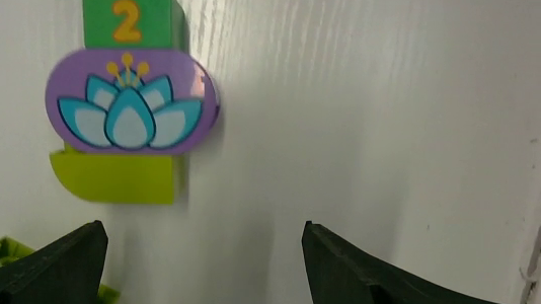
[request] For alignment with the green brick at (146, 18), what lateral step should the arm take?
[reply] 0.7 in left.
[request] How far ahead of the fingertips, in the direction they point, is the green brick at (146, 18)?
[reply] Roughly 2.0 in.
